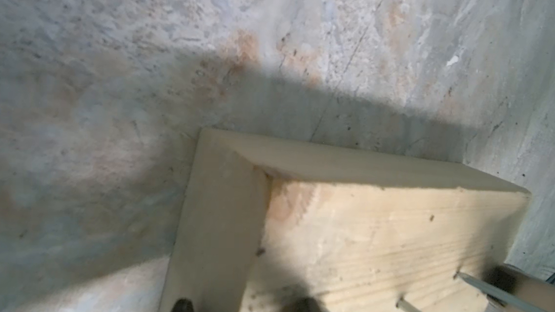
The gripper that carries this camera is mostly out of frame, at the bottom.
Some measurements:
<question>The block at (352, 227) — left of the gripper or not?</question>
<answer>No.</answer>
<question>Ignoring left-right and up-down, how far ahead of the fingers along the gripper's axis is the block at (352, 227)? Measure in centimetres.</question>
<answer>Around 0.7 cm.</answer>
